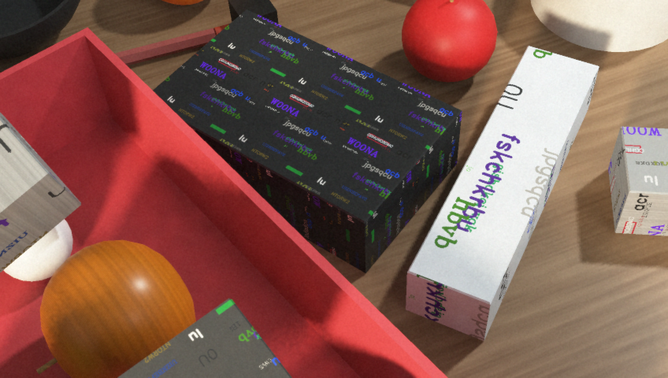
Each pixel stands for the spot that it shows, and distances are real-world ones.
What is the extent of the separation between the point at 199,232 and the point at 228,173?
0.258ft

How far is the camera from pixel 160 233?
534 mm

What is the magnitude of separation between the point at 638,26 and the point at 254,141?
0.896ft

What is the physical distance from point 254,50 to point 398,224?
0.468ft

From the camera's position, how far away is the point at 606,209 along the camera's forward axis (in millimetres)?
535

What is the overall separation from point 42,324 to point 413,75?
0.975 ft

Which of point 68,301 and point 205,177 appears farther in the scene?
point 205,177

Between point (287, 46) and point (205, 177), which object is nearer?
point (205, 177)

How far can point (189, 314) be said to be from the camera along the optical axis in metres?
0.445

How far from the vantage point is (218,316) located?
331mm

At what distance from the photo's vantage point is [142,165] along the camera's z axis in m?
0.568

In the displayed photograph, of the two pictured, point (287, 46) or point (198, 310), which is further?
point (287, 46)

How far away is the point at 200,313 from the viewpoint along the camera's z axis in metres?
0.499

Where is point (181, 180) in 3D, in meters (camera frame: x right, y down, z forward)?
(-0.091, -0.005, 0.542)

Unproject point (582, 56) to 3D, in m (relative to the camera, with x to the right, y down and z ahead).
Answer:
(0.169, -0.090, 0.617)

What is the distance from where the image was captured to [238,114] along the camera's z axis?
0.528m

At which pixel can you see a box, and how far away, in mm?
[317, 134], 516 mm

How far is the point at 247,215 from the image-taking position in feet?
1.556
